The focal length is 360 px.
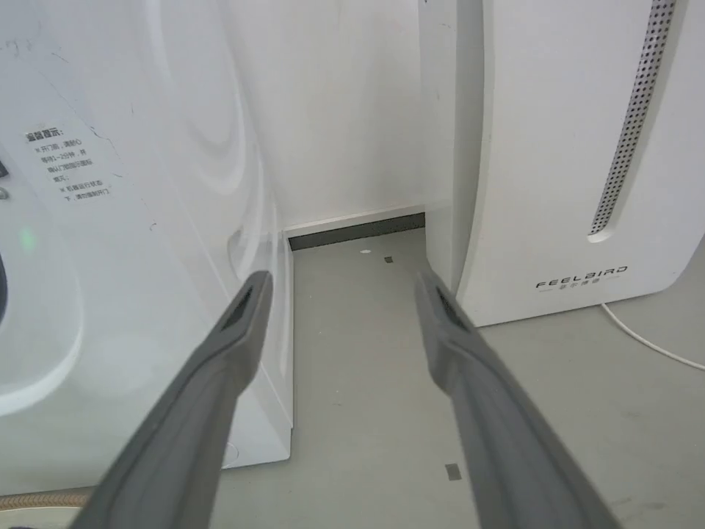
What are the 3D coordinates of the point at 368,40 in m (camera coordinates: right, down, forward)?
(0.027, -0.398, 0.631)

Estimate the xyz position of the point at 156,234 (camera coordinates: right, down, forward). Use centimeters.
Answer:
(-14.0, -2.2, 24.8)

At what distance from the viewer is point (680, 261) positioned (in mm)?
569

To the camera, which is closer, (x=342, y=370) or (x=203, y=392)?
(x=203, y=392)

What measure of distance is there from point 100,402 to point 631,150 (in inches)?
25.92

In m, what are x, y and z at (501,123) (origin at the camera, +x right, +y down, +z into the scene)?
(0.157, -0.150, 0.384)

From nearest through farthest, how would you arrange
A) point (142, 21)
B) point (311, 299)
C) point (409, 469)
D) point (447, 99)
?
point (142, 21)
point (447, 99)
point (409, 469)
point (311, 299)

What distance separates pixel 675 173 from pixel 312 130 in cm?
57.5

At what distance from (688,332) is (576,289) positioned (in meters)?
0.190

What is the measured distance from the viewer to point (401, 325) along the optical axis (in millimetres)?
677

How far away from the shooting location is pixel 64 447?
0.413m

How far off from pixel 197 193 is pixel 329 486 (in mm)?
416

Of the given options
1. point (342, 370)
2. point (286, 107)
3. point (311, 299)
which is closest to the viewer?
point (342, 370)

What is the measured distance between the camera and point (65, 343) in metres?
0.329

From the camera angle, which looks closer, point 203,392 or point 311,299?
point 203,392

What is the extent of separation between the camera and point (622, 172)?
1.460 feet

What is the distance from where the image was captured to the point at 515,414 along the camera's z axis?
7.0 centimetres

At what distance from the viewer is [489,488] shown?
0.065 m

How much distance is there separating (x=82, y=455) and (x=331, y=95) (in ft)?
2.258

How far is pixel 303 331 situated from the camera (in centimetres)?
69.7

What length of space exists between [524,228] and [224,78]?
0.472 metres

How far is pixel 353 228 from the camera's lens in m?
0.872

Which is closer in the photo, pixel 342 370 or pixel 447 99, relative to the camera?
pixel 447 99
